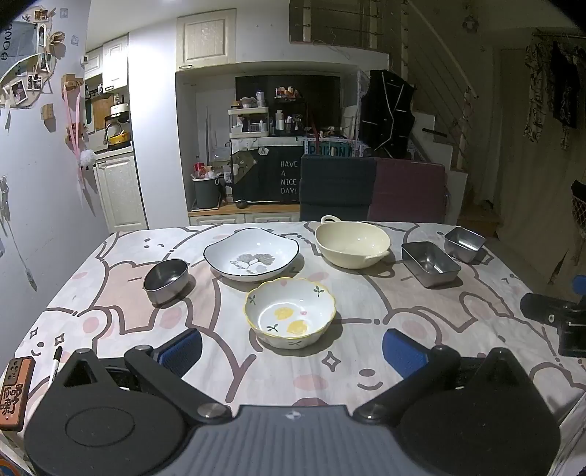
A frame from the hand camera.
* **the point at (485, 227) depth estimate:** 8.1 feet
* **the point at (293, 197) depth (from camera):** 7.5 feet
* **the point at (260, 67) to the point at (393, 218) straight line:** 5.4 feet
* **closer to viewer the point at (491, 148) vs the point at (260, 67):** the point at (260, 67)
